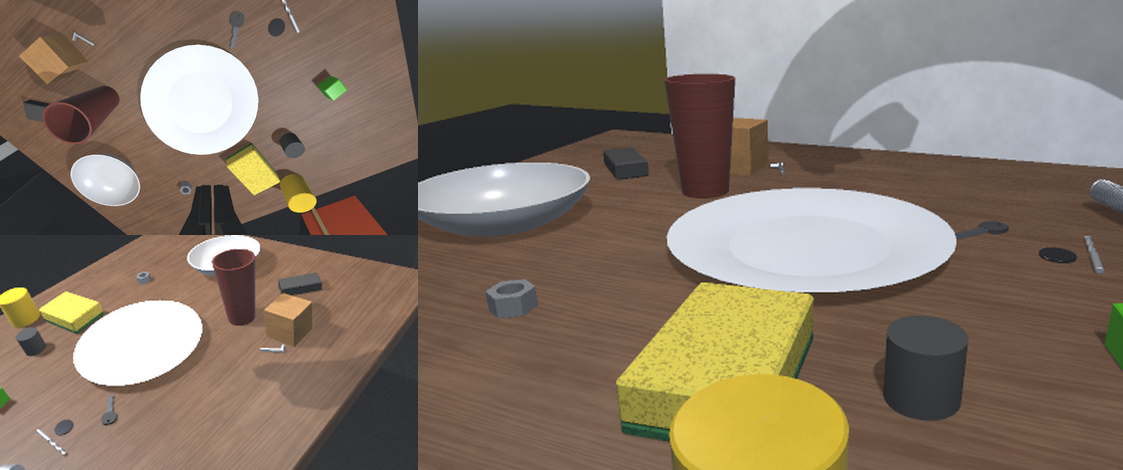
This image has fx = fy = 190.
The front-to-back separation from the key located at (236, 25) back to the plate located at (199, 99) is 5.5 cm.
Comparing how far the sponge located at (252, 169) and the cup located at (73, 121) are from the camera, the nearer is the cup.
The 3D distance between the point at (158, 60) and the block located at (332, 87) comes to 29.2 cm.
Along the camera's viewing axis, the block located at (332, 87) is 31.4 cm out.
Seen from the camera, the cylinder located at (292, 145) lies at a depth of 35.7 cm.
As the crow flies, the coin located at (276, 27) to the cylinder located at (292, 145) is 21.1 cm.
